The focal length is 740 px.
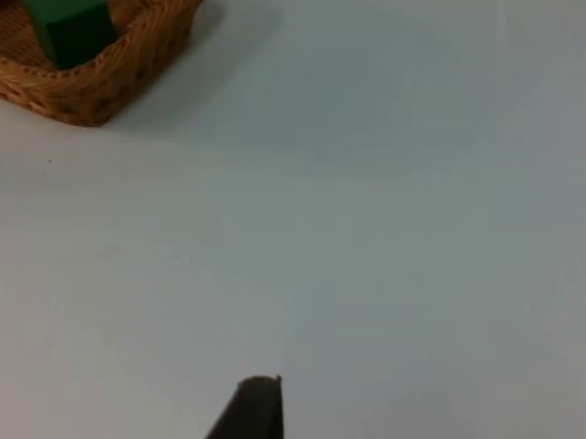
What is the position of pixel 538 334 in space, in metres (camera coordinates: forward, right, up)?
(0.443, 0.148, -0.069)

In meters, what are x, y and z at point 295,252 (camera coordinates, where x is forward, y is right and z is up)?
(0.487, 0.002, -0.022)

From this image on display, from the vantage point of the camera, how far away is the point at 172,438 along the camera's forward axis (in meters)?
0.407

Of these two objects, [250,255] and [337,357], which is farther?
[250,255]

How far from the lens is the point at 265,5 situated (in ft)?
2.192

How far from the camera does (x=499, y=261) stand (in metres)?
0.480

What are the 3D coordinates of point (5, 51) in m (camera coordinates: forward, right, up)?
(0.612, -0.232, 0.136)

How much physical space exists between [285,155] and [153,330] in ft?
0.552

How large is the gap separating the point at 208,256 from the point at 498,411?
0.204 m

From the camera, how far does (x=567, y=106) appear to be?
57.5cm

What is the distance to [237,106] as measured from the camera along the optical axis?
0.582m

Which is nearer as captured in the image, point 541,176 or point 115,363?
point 115,363

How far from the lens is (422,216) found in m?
0.506

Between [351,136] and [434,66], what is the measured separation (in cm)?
11.0

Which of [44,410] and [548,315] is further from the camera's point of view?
[548,315]

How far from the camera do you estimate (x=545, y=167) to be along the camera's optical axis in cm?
53.3

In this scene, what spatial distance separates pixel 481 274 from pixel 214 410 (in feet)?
0.619

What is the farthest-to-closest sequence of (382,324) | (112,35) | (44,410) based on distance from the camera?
(112,35) → (382,324) → (44,410)

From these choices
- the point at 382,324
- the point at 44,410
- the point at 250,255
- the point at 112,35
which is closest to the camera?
the point at 44,410

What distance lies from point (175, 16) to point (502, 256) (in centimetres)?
29.5

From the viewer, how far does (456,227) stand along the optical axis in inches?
19.64

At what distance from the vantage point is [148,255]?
1.602 ft
